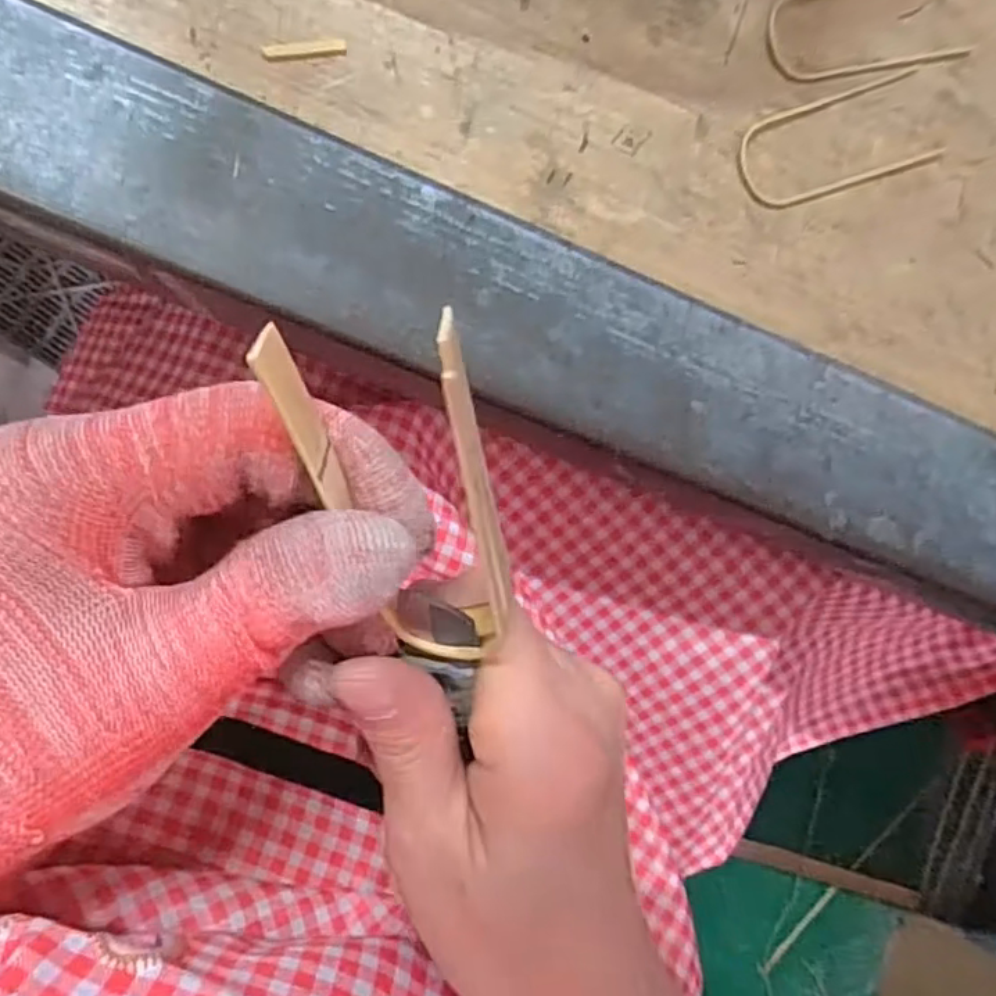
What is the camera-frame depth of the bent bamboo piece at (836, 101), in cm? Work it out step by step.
Edge pixels: (760, 207), (939, 147)
Actual size across the line of sight ≈ 6.4 cm
Apparent size = √((939 - 760)² + (207 - 147)²) = 189 px
Focal length ≈ 800 px
Depth = focal length · actual size / apparent size = 800 · 6.4 / 189 = 27.1 cm
